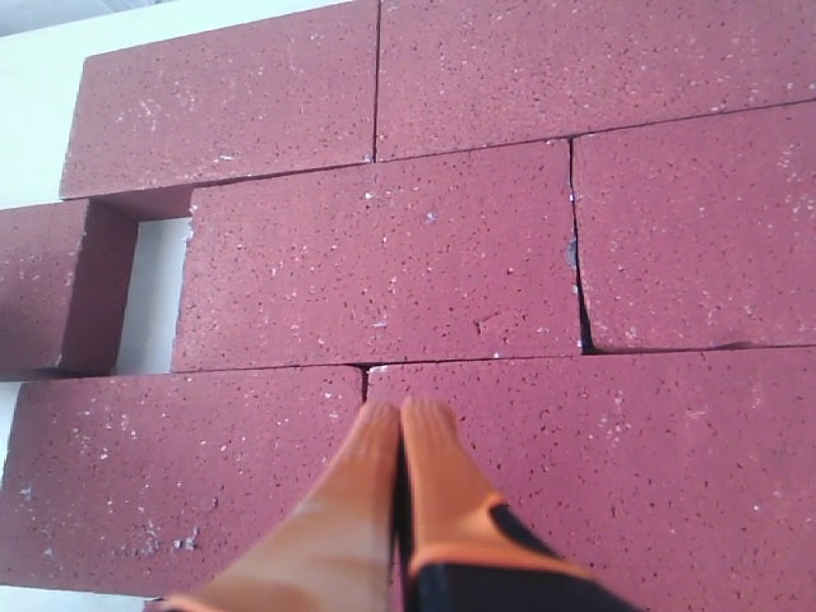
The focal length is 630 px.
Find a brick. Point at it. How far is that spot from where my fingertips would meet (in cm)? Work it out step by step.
Where the fingertips would meet: pixel (403, 446), depth ≈ 12.0 cm
Brick: pixel (661, 468), depth ≈ 28.1 cm
Forward = object depth - fingertip depth = 28.1 - 12.0 = 16.1 cm
Right of the fingertips ≈ 11.3 cm
Down from the fingertips ≈ 5.2 cm
Total distance = √(forward² + right² + down²) = √(16.1² + 11.3² + 5.2²) = 20.3 cm
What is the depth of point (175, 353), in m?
0.379
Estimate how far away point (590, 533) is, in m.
0.282
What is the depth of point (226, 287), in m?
0.381
